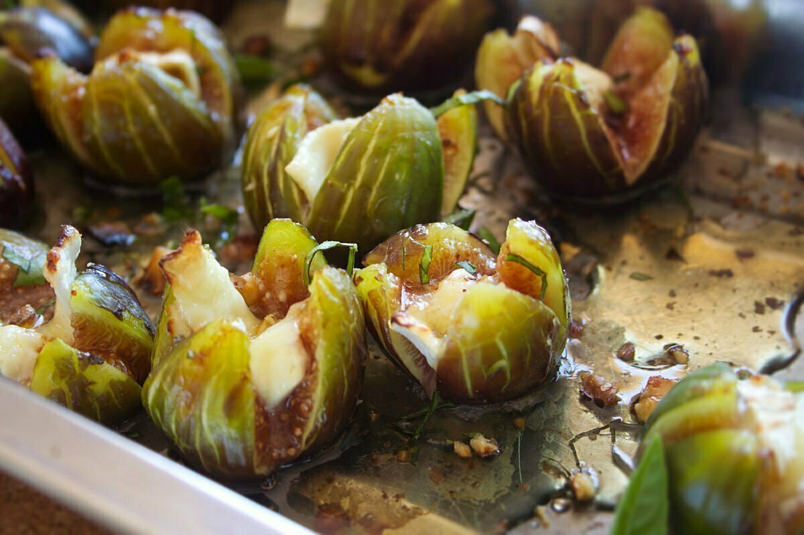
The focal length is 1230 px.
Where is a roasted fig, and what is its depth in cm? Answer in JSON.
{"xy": [256, 354], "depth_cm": 23.3}
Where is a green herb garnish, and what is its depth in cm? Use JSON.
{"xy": [466, 101], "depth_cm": 28.2}
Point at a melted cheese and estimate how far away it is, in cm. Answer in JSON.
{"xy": [278, 361], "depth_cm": 23.3}
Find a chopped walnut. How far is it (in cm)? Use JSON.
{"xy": [154, 272], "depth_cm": 29.0}
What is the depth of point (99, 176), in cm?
32.4
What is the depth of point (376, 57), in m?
0.34
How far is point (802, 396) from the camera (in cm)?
21.7
